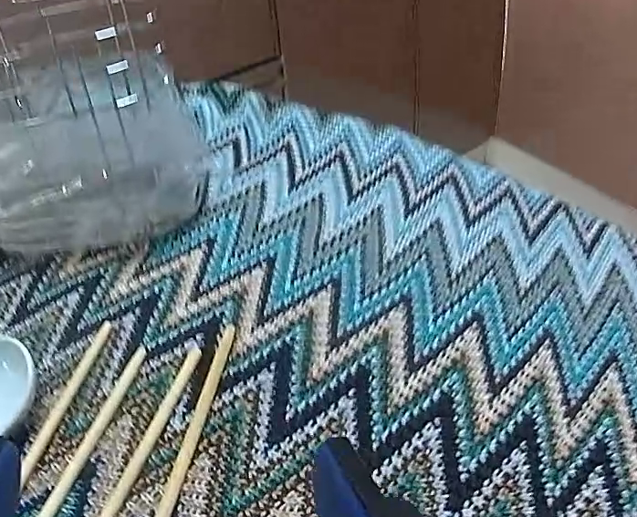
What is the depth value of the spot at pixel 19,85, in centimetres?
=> Depth: 24.5 centimetres.
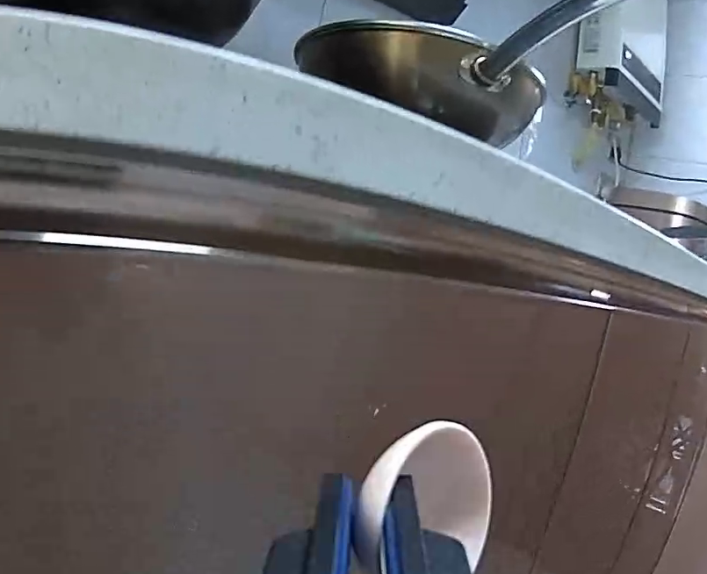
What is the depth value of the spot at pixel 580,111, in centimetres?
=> Depth: 134.1 centimetres.
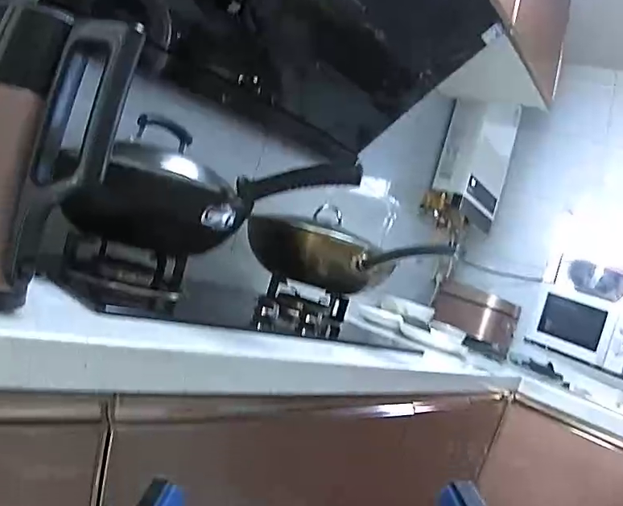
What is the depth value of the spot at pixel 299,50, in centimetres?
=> Depth: 89.4 centimetres.
